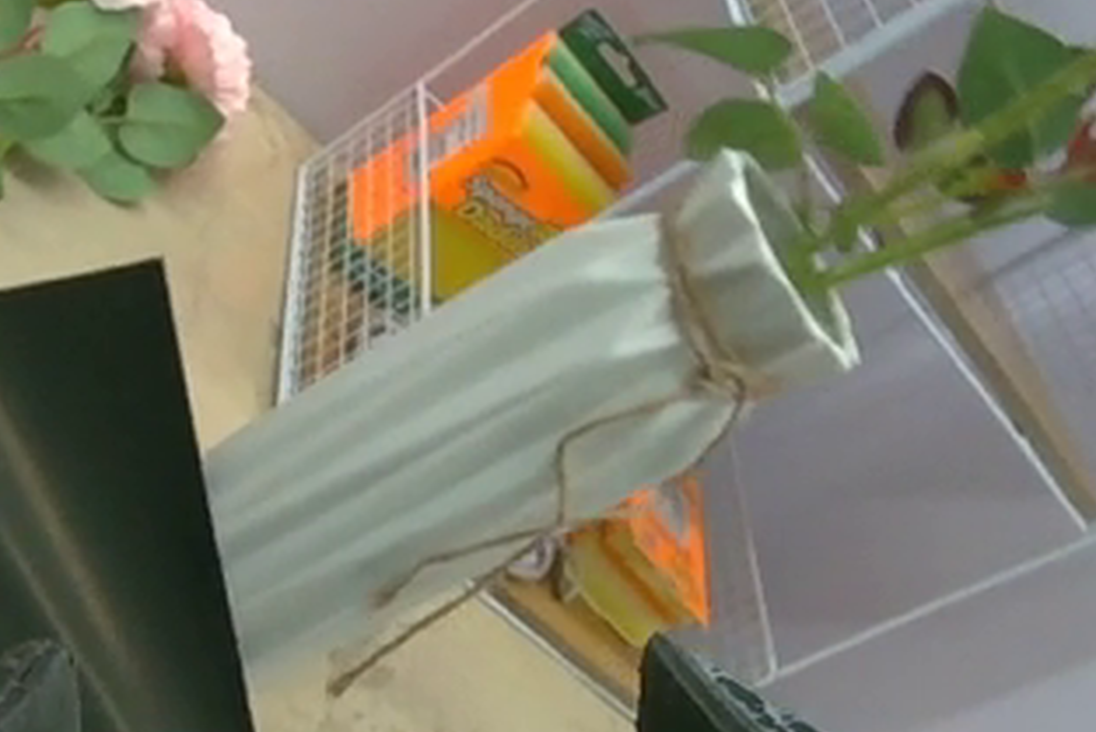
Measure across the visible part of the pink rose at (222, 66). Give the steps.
True span: about 4.4 cm
Endpoints: (176, 20), (250, 94)
Span in the image = sqrt((250 - 176)^2 + (94 - 20)^2) = 105 px
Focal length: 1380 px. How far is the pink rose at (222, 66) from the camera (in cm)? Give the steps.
Distance from the camera = focal length * true span / span in the image = 1380 * 4.4 / 105 = 57.8 cm
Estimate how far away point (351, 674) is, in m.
0.555
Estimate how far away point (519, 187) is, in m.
0.640
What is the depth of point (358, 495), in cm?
42.6
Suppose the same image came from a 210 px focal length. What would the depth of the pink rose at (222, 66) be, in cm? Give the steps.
Distance from the camera = focal length * true span / span in the image = 210 * 4.4 / 105 = 8.8 cm
